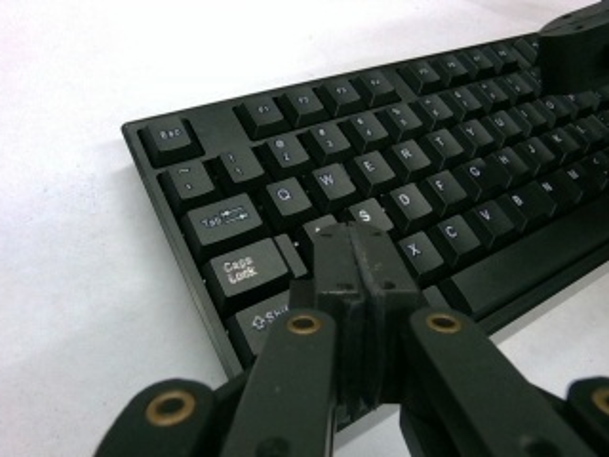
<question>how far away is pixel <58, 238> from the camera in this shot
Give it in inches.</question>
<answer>It's 5.8in away.</answer>
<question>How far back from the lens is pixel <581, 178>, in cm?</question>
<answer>It's 18.1cm away.</answer>
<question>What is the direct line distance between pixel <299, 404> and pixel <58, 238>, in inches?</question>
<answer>The distance is about 5.1in.</answer>
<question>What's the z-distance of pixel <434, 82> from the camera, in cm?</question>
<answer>19.5cm.</answer>
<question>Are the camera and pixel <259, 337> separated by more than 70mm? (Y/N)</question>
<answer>Y.</answer>
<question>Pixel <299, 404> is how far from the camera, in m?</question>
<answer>Close to 0.053m.</answer>
